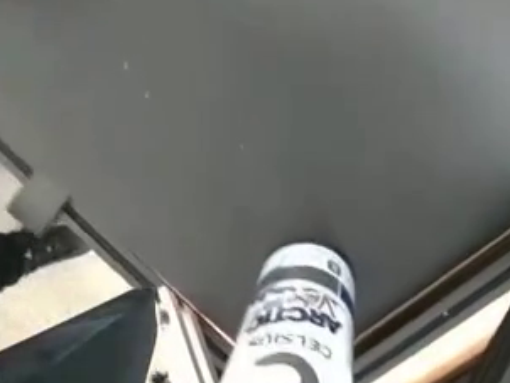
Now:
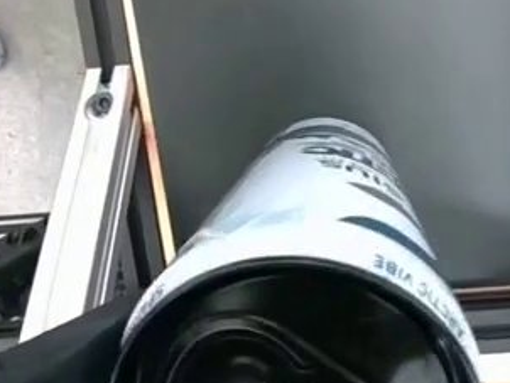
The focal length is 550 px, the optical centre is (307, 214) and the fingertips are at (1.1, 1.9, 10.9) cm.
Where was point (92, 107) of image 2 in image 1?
[162, 321]
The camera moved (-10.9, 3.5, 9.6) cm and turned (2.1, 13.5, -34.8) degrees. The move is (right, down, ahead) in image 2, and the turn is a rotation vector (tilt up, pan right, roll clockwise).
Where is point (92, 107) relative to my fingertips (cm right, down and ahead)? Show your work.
In image 1: (162, 321)
Lens distortion: small
With the camera's turn undone = (162, 321) rotated by (-2.1, -13.5, 34.8) degrees = (-29, 199)
Parallax in x = -29 - 92 = -121 px
Pixels from centre = -29 - 307 = -336 px
Depth = (focal length · move right - pixels from centre · move ahead) / parallax = (550 · (-10.9) - (-336) · 9.6) / (-121) = (-5995 - (-3225.6)) / (-121) = -2769.4 / (-121) = 22.9 cm
Right of the camera = (x - centre x) · depth / focal length = (92 - 307) · 22.9 / 550 = -9.0 cm
Down from the camera = (y - centre y) · depth / focal length = (107 - 214) · 22.9 / 550 = -4.5 cm
From the fingertips = (right, down, depth) - fingertips = (-9.0, -4.5, 22.9) - (1.1, 1.9, 10.9) = (-10.1, -6.4, 12.0) cm
Is that point where the fingertips would close? no
